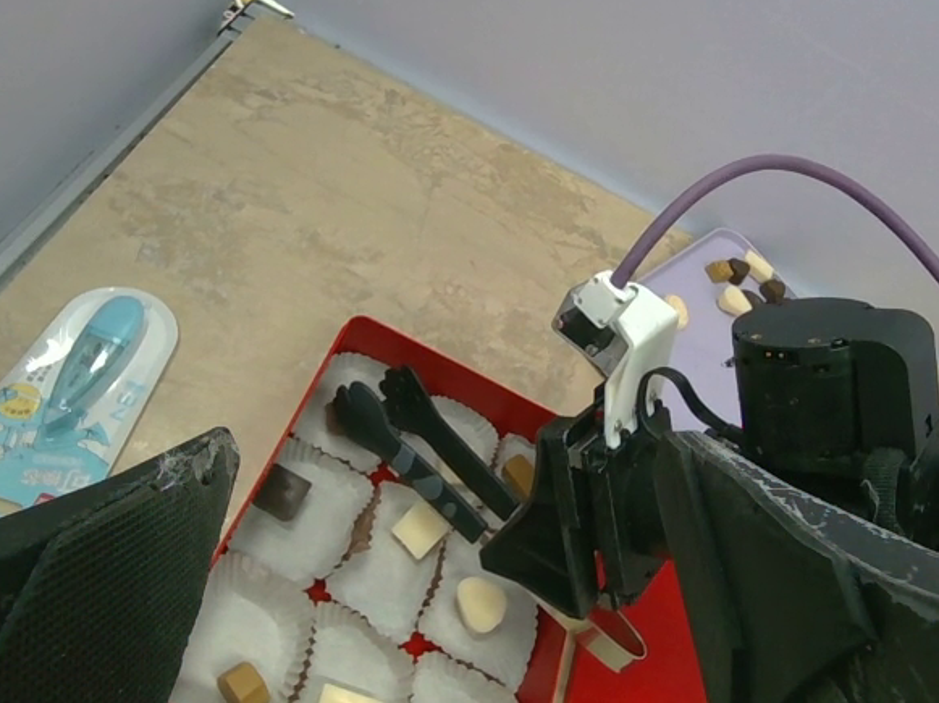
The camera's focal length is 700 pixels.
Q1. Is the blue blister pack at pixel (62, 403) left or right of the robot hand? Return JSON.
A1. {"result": "left"}

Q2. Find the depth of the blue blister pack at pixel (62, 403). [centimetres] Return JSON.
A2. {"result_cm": 40.1}

